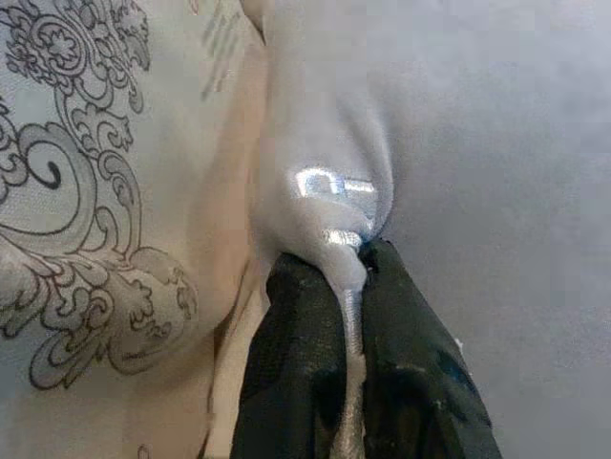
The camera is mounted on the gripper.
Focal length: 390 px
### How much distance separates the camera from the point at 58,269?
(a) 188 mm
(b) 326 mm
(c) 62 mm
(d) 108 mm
(d)

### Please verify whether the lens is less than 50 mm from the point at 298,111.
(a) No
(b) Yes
(a)

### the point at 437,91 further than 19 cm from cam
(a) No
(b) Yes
(a)

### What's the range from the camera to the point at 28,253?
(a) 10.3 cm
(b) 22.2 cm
(a)

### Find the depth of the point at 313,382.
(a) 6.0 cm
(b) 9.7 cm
(a)

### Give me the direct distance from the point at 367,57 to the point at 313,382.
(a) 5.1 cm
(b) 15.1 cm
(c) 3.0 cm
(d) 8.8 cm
(d)

